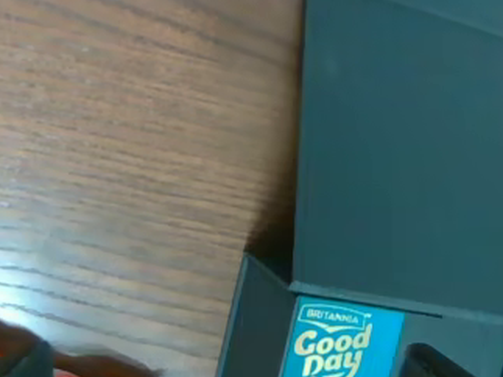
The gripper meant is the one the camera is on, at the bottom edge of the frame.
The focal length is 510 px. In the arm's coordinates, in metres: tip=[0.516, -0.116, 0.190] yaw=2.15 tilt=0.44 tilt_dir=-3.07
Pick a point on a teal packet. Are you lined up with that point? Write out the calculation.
Teal packet: pixel (340, 351)
Going straight down, the gripper lands at: (141, 223)
Gap right in the picture ≈ 0.101 m
Gap up in the picture ≈ -0.063 m
Picture right, in the arm's axes = (cos(yaw), sin(yaw)) = (cos(2.15), sin(2.15)) = (-0.547, 0.837)
Picture up, in the arm's axes = (-sin(yaw), cos(yaw)) = (-0.837, -0.547)
Move = gap right × picture right + gap up × picture up = 0.101 × (-0.547, 0.837) + (-0.063) × (-0.837, -0.547) = (-0.003, 0.119) m
Goal = tip + move = (0.516, -0.116) + (-0.003, 0.119) = (0.513, 0.003) m
Distance to move = √((-0.003)² + 0.119²) = 0.119 m
Lined up (within 0.02 m)? 0.119 ≥ 0.02, so no
